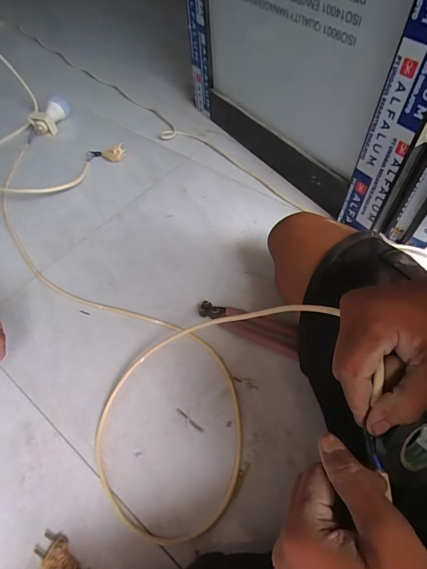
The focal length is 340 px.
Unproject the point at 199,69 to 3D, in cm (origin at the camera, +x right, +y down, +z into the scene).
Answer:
(-3.6, -56.3, 87.7)

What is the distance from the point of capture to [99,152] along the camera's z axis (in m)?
0.87

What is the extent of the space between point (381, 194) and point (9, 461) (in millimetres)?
713

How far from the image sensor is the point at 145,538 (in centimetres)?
41.7

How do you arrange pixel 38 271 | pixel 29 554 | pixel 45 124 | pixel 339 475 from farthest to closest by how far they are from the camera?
1. pixel 45 124
2. pixel 38 271
3. pixel 29 554
4. pixel 339 475

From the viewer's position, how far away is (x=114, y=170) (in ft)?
2.73

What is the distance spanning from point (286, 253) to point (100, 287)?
357 millimetres

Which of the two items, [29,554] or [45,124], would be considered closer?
[29,554]

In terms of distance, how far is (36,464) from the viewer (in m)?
0.47

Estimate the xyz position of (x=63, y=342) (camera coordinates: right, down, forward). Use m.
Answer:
(-0.254, 0.098, 0.567)

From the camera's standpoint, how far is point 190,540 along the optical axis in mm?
415

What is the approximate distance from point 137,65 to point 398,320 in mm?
1393

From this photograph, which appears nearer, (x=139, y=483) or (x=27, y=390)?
(x=139, y=483)

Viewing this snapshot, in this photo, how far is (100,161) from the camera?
858 millimetres

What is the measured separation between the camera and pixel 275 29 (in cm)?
62.5

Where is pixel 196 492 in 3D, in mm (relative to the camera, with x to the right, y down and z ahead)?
(-22, 274, 441)

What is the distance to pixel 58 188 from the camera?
0.80 metres

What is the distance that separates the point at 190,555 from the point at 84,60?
1.54 meters

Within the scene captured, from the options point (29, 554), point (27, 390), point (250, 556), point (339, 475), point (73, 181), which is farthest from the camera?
point (73, 181)

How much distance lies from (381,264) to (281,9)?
1.589ft

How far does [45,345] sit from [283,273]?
411 mm

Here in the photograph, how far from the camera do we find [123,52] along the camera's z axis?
4.045ft
